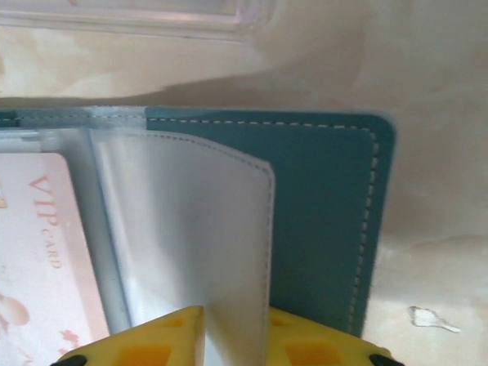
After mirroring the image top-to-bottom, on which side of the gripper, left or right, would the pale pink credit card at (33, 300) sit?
Left.
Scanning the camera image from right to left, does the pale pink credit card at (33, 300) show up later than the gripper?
Yes.
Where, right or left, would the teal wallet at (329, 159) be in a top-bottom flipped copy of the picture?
Right.
